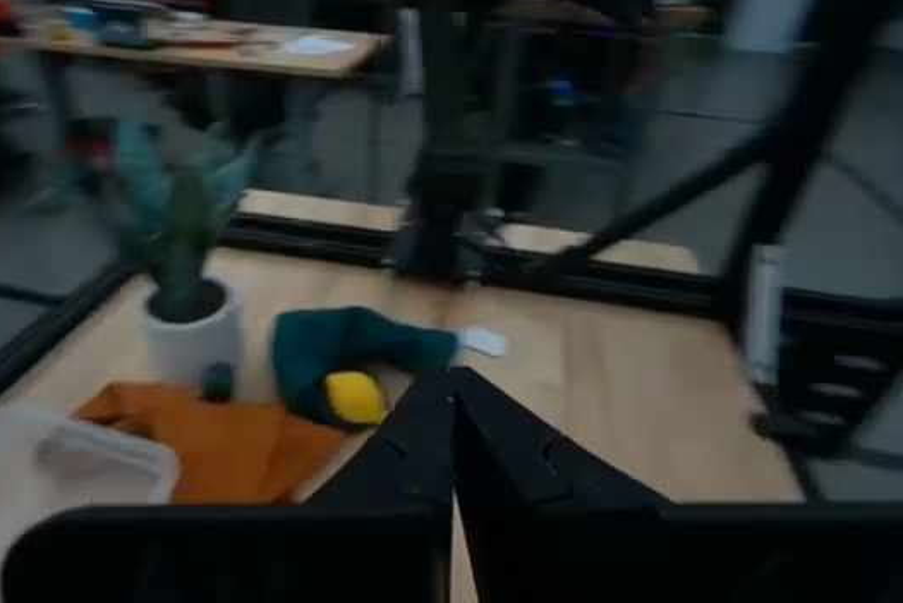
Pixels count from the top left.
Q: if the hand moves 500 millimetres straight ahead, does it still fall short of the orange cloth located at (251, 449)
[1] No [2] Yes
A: [1]
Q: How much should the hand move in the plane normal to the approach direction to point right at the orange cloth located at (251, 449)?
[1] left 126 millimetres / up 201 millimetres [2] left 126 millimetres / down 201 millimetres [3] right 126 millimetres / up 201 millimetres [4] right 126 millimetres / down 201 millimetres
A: [2]
